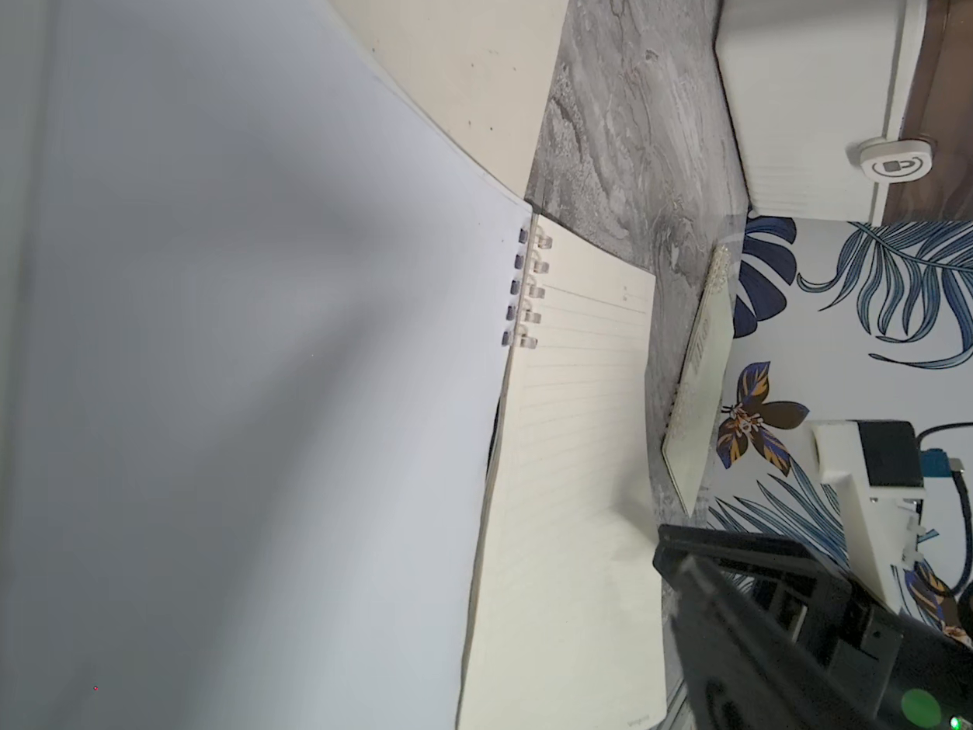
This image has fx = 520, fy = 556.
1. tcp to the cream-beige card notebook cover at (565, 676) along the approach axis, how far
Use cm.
11
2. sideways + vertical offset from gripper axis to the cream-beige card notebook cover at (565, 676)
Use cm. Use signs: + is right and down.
+4, +22
